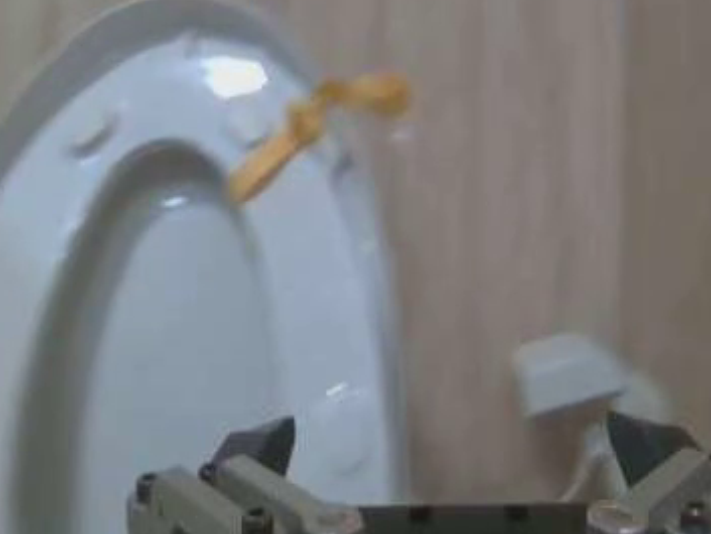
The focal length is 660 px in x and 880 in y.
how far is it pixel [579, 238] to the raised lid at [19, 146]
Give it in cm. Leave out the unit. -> 62.1
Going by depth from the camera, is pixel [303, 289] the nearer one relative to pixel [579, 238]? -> Yep
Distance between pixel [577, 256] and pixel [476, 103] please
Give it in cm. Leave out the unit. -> 19.8
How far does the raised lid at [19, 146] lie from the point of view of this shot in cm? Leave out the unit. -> 57.2
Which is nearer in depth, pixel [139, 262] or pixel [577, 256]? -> pixel [139, 262]
